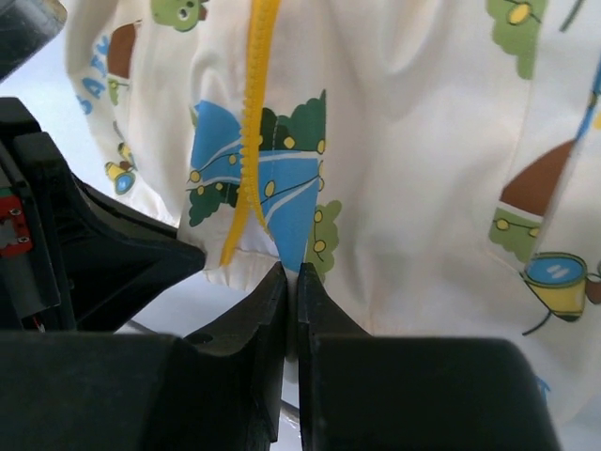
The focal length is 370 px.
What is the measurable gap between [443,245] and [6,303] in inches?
6.33

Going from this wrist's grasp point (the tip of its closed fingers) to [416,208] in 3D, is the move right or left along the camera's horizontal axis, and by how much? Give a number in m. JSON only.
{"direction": "right", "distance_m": 0.052}

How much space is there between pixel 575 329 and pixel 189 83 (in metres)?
0.213

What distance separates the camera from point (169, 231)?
0.202 metres

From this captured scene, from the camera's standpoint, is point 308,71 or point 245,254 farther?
point 245,254

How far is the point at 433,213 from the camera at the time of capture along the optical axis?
15.6 cm

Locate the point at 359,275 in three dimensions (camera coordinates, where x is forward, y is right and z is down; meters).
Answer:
(0.184, 0.025, 0.026)

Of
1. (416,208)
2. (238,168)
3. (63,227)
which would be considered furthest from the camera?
(238,168)

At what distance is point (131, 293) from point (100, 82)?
0.465ft

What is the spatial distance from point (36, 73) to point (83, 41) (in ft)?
0.494

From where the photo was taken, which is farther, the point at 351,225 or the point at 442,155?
the point at 351,225

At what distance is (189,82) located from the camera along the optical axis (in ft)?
0.650

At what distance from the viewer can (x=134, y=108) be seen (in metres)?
0.220

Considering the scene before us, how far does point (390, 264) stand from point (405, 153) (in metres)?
0.052

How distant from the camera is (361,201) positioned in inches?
6.79

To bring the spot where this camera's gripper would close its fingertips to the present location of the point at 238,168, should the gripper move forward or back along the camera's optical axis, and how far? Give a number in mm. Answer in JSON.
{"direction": "forward", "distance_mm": 41}

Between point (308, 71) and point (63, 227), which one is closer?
point (63, 227)

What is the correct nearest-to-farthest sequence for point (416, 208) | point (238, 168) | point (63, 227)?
point (63, 227) → point (416, 208) → point (238, 168)

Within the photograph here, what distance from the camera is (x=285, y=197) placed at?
163mm

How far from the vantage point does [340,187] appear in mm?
174

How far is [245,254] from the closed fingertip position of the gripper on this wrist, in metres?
0.078

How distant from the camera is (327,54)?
0.155 m

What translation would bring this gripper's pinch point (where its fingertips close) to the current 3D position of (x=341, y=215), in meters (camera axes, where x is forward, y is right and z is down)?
(0.029, 0.021, -0.023)

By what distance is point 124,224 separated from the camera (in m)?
0.162

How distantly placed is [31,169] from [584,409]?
22.1cm

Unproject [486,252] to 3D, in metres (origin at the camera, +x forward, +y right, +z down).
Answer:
(0.152, 0.074, 0.012)

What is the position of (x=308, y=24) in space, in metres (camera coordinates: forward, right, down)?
(0.153, 0.000, -0.082)
